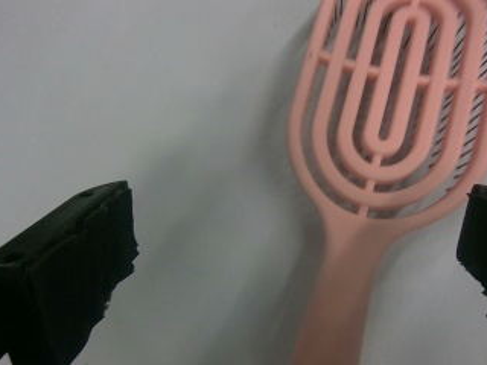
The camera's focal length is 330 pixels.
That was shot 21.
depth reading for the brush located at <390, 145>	0.116 m
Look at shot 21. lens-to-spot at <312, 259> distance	0.145 m
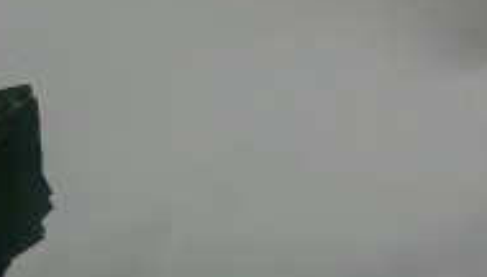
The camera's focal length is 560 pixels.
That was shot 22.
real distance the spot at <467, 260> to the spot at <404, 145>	0.046 m
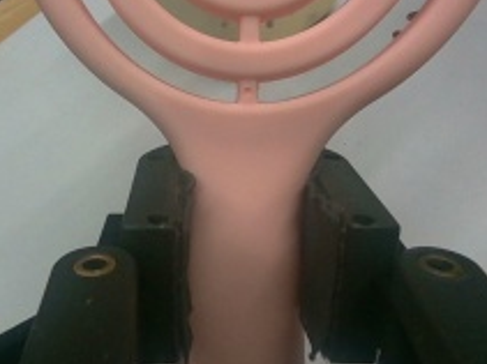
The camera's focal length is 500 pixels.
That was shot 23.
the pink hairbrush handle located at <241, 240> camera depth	0.081 m
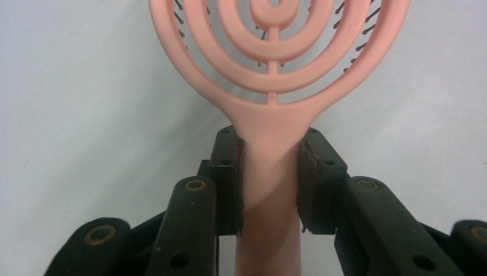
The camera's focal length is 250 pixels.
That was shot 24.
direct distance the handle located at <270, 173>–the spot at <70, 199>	0.150 m
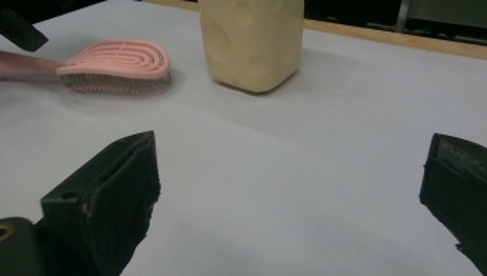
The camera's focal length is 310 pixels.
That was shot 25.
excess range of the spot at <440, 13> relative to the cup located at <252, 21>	1.150 m
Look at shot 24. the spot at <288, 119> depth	0.075 m
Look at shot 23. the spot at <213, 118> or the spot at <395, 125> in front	The spot at <213, 118>
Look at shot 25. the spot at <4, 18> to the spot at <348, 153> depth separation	0.042 m
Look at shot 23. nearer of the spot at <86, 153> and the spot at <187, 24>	The spot at <187, 24>
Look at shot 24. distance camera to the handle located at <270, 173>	0.084 m
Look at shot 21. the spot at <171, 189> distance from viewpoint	0.166 m
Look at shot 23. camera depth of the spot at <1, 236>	0.244 m
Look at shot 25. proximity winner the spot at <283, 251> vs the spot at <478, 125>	The spot at <283, 251>
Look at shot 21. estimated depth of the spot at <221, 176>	0.161 m
